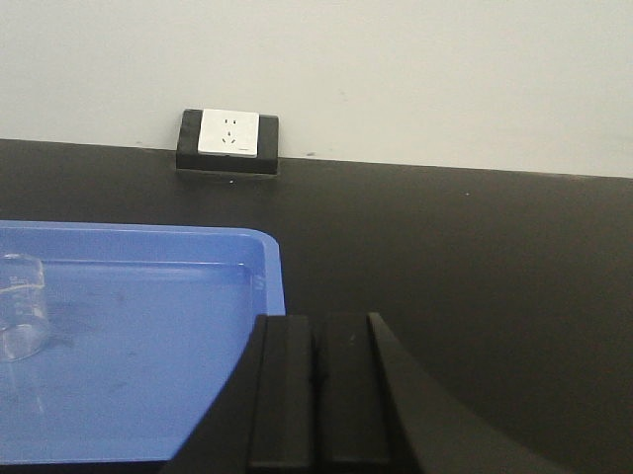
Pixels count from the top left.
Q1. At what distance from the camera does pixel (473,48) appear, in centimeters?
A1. Close to 77.3 centimeters.

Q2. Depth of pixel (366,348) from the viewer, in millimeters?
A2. Looks like 102 millimeters.

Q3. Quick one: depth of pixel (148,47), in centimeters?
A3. It's 72.9 centimeters away.

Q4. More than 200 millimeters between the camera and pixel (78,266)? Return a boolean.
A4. true

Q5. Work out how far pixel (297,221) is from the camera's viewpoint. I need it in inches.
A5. Roughly 23.6 inches.

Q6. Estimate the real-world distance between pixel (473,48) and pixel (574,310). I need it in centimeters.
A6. Around 46.3 centimeters.

